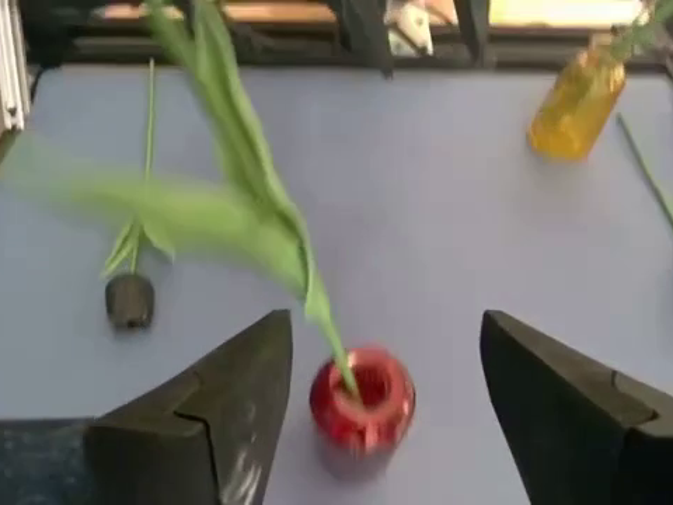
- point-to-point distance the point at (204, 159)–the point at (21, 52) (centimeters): 23
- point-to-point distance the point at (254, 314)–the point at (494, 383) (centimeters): 28
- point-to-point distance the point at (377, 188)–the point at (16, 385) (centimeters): 33
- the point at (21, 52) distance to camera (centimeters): 48
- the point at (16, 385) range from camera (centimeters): 33
